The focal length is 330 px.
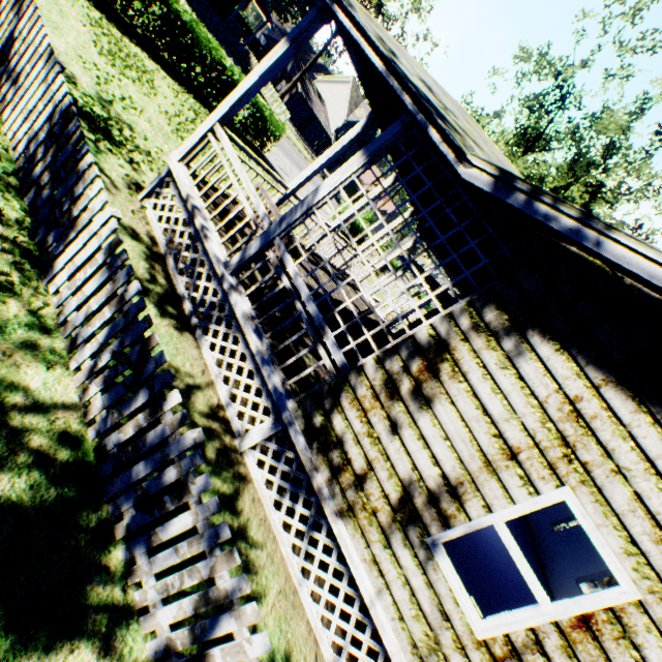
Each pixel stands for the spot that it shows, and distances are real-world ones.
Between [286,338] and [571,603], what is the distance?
4.81 m

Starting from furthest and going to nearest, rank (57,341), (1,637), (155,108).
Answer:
1. (155,108)
2. (57,341)
3. (1,637)

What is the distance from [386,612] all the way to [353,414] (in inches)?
90.3

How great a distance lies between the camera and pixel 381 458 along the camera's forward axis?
404 centimetres

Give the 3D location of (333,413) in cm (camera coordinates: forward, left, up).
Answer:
(434, -3, -108)

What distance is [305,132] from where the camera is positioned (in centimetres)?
5091

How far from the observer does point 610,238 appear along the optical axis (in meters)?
2.84

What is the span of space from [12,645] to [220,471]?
2.31 m

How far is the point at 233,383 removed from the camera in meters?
5.16

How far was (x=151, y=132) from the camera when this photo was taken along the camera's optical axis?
27.1ft

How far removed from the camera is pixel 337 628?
4.62 meters

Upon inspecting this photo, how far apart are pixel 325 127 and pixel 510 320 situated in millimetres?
56229

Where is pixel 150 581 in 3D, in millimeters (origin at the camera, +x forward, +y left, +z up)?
(2834, 1545, -2148)

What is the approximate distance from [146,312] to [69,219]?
60.4 inches

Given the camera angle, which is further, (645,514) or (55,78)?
(55,78)

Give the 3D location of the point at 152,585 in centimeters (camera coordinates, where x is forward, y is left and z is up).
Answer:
(278, 150, -214)

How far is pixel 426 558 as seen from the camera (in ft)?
12.3

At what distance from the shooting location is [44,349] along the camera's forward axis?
343 centimetres

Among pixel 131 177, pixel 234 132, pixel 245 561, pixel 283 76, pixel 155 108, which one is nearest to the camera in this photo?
pixel 245 561

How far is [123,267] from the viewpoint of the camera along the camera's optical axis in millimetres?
4980

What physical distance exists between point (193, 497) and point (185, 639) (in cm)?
108

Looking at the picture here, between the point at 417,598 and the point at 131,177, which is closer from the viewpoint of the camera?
the point at 417,598

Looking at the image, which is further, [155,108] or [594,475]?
[155,108]
